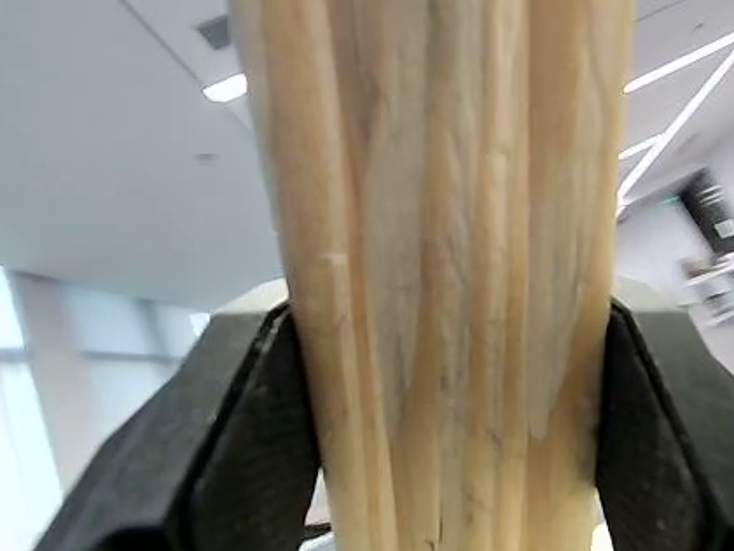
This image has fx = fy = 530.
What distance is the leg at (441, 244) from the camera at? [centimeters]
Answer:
6.9 centimeters
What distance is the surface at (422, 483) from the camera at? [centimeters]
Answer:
8.1 centimeters
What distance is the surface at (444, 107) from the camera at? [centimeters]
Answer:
6.5 centimeters
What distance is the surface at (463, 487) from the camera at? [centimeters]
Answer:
8.0 centimeters
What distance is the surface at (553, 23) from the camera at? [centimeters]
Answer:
6.1 centimeters
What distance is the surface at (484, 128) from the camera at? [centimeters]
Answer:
6.4 centimeters
